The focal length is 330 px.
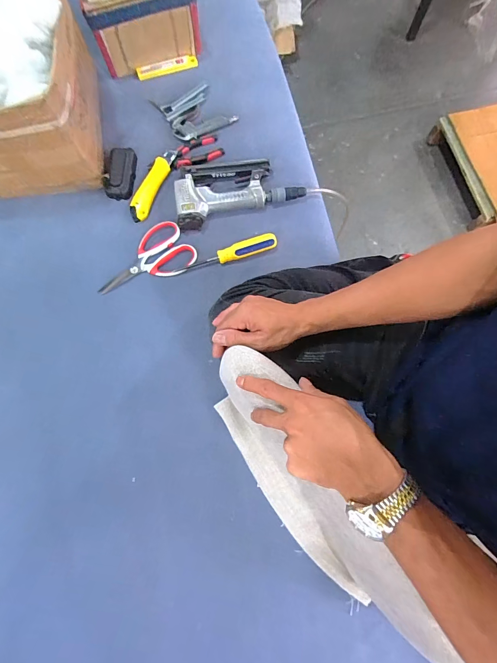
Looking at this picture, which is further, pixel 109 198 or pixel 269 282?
pixel 109 198

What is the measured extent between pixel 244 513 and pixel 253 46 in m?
0.985

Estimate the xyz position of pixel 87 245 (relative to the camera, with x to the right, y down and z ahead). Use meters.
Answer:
(-0.321, -0.172, 0.650)

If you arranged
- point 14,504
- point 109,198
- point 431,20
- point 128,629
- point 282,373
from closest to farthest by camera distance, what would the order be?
point 282,373
point 128,629
point 14,504
point 109,198
point 431,20

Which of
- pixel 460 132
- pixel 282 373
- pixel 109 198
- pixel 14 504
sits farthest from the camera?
pixel 460 132

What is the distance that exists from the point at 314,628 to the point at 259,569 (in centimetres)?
11.5

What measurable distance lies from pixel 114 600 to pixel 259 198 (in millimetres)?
728

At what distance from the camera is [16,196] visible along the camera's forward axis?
64.5cm

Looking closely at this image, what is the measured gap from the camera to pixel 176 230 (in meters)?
0.632

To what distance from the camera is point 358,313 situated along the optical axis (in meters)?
0.392

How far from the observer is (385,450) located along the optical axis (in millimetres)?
293

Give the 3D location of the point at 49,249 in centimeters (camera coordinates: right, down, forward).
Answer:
(-39.5, -16.3, 64.7)

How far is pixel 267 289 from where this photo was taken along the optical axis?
51.4 centimetres

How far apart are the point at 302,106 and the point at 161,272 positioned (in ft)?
5.022

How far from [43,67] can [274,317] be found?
1.711ft

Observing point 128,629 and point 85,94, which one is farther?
point 85,94

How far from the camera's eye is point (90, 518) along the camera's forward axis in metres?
0.544

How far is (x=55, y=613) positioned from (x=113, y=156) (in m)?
0.803

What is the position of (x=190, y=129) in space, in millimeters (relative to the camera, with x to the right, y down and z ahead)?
(-122, -424, 687)

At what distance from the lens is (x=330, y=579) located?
51.0 centimetres

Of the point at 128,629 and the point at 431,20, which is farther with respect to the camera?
the point at 431,20

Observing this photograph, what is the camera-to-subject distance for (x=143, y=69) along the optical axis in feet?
2.346

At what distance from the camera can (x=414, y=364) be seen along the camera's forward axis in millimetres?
423
